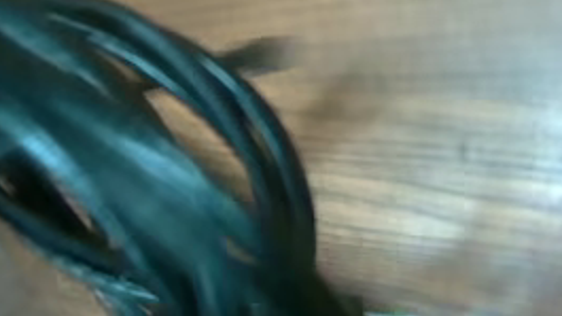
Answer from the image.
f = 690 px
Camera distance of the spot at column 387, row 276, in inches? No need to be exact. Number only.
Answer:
10
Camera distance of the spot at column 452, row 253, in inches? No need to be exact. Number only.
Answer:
10
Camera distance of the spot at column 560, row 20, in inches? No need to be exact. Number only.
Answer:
9
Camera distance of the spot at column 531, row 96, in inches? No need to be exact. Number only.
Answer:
9
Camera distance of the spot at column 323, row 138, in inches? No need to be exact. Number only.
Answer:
11
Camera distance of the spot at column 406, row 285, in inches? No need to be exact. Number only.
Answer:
10
